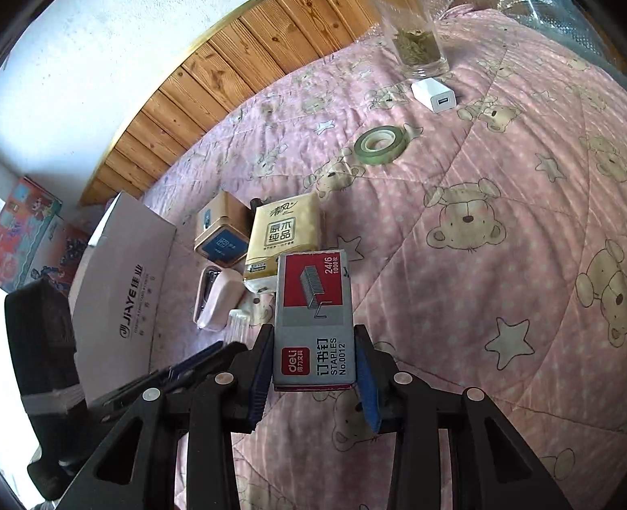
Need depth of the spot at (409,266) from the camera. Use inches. 6 in.
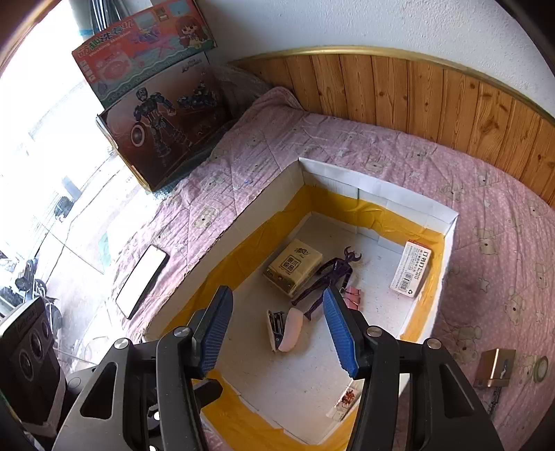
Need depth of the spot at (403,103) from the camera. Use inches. 16 in.
